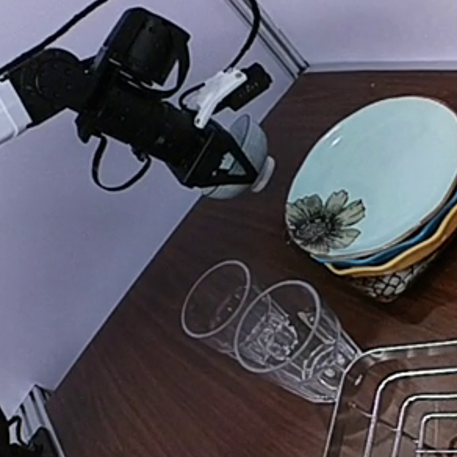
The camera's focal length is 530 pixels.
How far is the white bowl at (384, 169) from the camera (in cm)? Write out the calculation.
Physical span: about 19.5 cm
Opposite edges: (292, 239), (456, 116)
Apparent span = sqrt((456 - 292)^2 + (239 - 116)^2) = 205 px
Depth = focal length * physical span / apparent span = 530 * 19.5 / 205 = 50.4 cm
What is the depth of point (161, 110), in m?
0.499
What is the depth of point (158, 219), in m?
0.853
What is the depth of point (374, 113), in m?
0.544
